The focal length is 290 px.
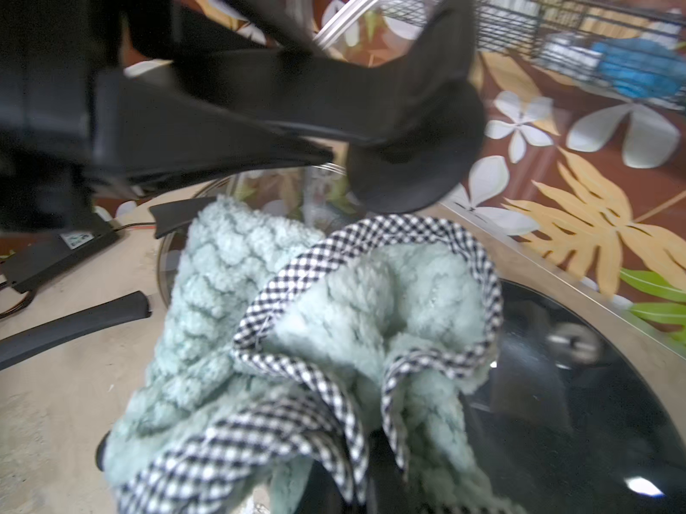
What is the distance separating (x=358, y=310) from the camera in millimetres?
78

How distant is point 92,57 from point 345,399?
9.0 cm

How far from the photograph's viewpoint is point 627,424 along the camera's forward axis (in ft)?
0.94

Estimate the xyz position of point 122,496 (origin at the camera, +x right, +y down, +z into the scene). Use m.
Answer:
(-0.049, 0.049, 0.065)

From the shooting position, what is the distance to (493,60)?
1.324 feet

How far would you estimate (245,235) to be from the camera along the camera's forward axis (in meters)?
0.09

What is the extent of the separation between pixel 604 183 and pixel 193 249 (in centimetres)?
50.5

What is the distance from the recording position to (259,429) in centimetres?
6.1

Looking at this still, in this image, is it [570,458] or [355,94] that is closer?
[355,94]

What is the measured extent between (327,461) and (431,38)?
108 millimetres

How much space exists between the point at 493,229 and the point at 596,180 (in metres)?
0.17

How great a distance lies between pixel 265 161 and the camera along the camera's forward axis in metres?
0.10

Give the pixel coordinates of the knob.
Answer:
[574,344]

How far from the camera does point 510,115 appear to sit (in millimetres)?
424

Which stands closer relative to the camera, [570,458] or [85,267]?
[570,458]

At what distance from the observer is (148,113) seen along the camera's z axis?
0.228 feet

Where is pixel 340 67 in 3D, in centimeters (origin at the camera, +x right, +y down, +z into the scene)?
(-0.1, -6.4, 10.5)

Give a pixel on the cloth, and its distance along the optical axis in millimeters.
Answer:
(296, 334), 78 millimeters

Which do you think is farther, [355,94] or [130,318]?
[130,318]
